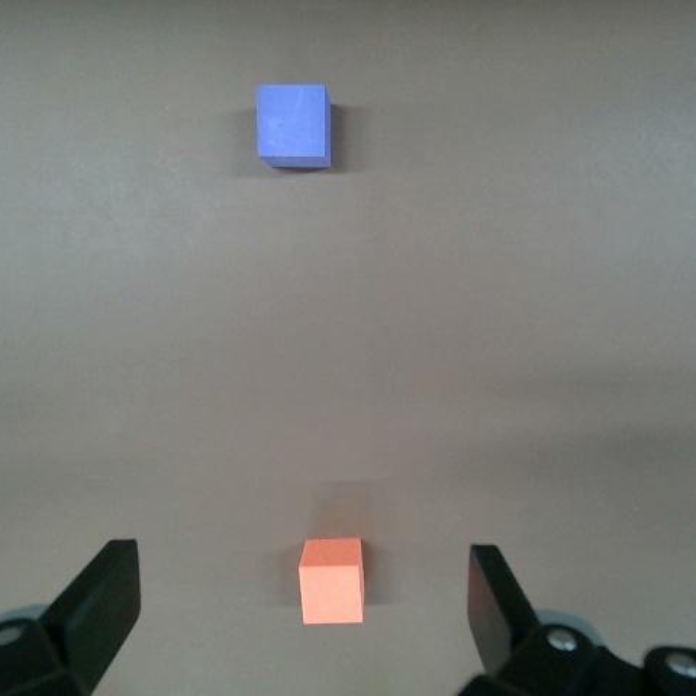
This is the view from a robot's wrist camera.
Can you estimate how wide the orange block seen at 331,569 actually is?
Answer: 6.3 cm
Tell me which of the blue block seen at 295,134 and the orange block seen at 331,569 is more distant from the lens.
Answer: the orange block
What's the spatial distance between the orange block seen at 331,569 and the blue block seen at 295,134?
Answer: 41.5 cm
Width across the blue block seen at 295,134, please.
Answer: 6.2 cm
